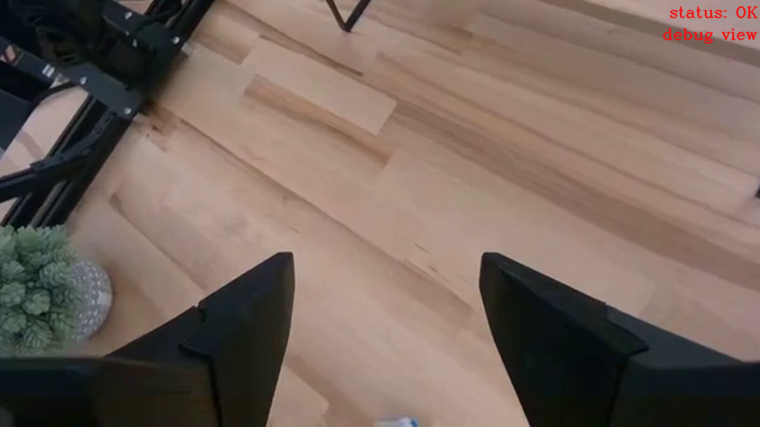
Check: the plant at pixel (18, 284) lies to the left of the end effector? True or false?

True.

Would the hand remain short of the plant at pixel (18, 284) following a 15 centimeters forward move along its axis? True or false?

True.

